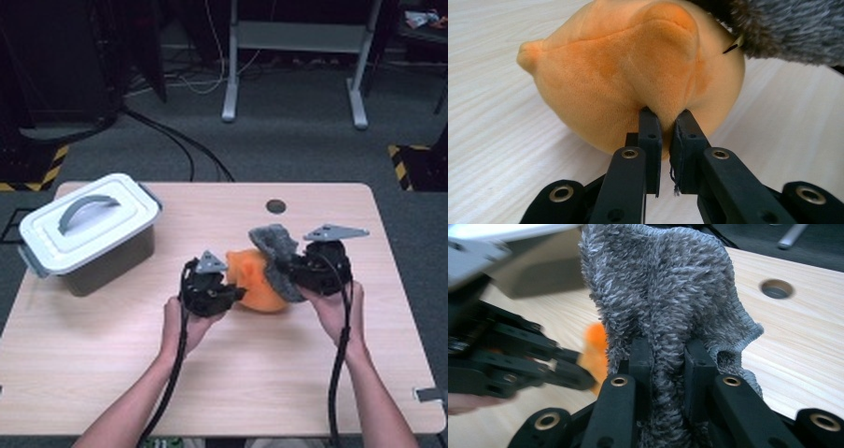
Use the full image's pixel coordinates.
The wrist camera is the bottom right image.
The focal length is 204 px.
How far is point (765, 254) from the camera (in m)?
1.373
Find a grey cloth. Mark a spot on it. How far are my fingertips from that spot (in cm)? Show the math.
Where the fingertips would meet: at (661, 347), depth ≈ 11.2 cm
Grey cloth: at (658, 284), depth ≈ 9.0 cm
Ahead = object depth - fingertip depth = 9.0 - 11.2 = -2.2 cm
Right of the fingertips ≈ -0.3 cm
Down from the fingertips ≈ -3.0 cm
Total distance = √(ahead² + right² + down²) = √((-2.2)² + (-0.3)² + (-3.0)²) = 3.7 cm
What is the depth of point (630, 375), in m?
0.072
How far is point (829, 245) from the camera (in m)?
1.345
